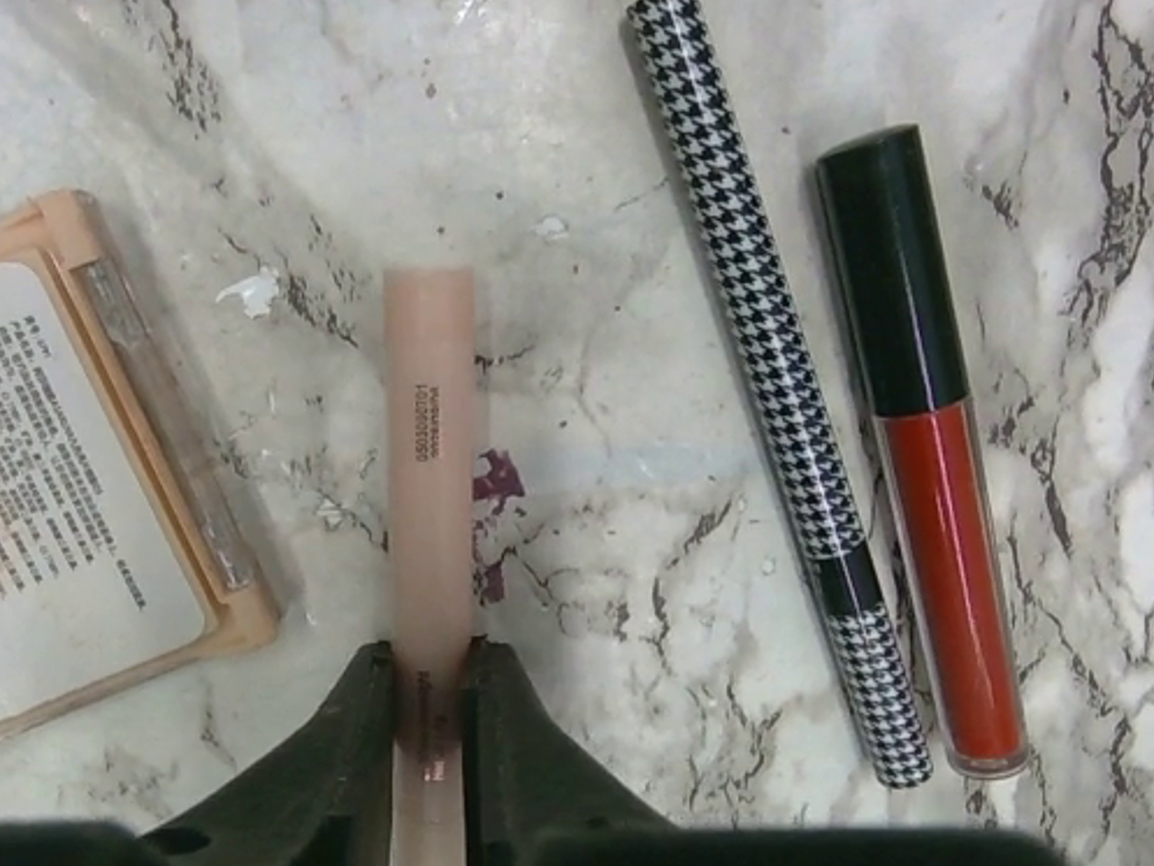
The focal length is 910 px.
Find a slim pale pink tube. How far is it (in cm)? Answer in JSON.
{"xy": [426, 302], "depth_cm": 12.5}
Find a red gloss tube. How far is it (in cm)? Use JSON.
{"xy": [876, 179], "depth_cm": 12.3}
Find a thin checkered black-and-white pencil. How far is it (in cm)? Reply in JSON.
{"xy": [669, 24], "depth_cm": 11.8}
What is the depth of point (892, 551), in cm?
15.0
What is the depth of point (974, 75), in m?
0.128
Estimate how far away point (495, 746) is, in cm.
9.8
